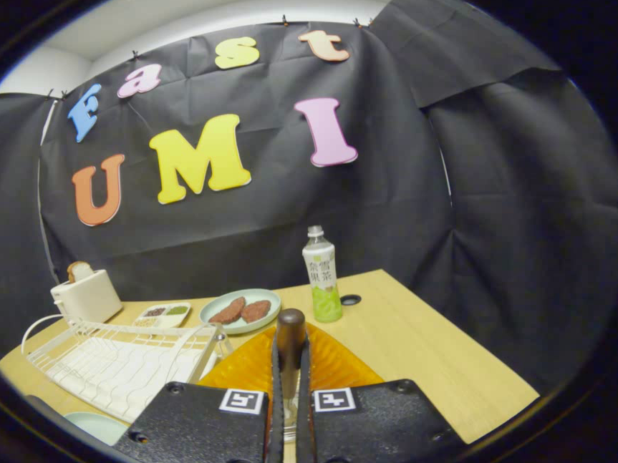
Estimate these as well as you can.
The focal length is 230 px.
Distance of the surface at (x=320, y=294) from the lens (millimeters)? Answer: 427 millimeters
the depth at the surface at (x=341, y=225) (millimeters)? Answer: 776 millimeters
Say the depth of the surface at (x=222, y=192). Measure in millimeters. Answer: 718 millimeters
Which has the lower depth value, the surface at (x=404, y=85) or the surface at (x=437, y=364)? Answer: The surface at (x=437, y=364)
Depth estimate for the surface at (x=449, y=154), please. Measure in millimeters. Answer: 685 millimeters
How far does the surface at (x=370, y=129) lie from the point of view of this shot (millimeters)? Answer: 754 millimeters
